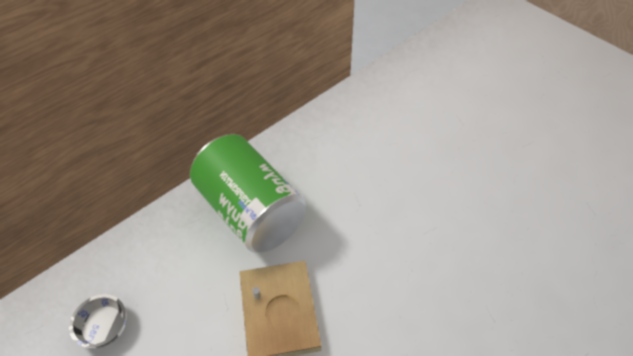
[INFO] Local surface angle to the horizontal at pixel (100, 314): 0°
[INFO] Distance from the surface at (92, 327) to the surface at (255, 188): 19.9 cm
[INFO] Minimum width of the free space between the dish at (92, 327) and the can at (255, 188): 12.0 cm
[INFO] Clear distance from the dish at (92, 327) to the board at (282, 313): 10.6 cm
